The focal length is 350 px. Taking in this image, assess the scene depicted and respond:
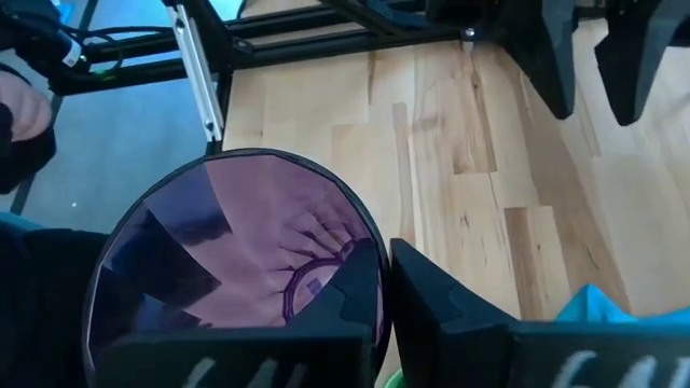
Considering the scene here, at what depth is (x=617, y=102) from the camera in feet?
0.678

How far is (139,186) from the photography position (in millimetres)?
1522

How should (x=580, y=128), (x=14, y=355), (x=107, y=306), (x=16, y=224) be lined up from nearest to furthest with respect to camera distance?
(x=107, y=306) < (x=580, y=128) < (x=14, y=355) < (x=16, y=224)

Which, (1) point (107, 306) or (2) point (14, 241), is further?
(2) point (14, 241)

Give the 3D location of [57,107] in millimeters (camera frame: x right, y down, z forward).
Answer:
(-1548, -459, 1823)

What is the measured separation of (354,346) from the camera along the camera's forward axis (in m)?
0.036

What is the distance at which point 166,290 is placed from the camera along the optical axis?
0.429 ft

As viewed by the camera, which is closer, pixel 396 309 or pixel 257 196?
pixel 396 309

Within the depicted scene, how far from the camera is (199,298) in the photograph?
13.4cm

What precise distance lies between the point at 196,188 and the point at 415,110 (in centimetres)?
32.1

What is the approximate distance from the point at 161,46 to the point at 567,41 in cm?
51.7

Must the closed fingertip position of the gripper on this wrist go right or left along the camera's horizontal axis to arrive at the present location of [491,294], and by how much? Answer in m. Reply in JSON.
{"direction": "right", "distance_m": 0.117}

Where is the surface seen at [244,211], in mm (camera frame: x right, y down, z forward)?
(-41, 7, 134)

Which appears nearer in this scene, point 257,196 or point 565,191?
point 257,196

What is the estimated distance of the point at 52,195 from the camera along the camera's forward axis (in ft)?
5.248

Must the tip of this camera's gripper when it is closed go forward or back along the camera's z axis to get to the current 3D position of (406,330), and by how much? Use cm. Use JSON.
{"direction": "back", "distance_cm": 3.1}

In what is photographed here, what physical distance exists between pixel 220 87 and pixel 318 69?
0.138 metres

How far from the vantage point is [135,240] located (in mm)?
126

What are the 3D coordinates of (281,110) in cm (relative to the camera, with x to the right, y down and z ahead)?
(-8.8, -10.6, 44.2)

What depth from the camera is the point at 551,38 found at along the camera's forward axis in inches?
7.92

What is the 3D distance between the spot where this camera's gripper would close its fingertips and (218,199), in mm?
67

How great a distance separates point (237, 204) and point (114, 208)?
1685mm

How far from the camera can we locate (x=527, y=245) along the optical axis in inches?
12.98

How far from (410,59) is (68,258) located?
0.740 m

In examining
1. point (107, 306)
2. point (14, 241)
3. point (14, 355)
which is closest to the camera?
point (107, 306)

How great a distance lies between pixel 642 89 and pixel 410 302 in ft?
0.697

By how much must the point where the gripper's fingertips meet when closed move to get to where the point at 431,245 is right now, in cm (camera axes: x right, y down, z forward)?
(6.9, 3.2, 23.7)
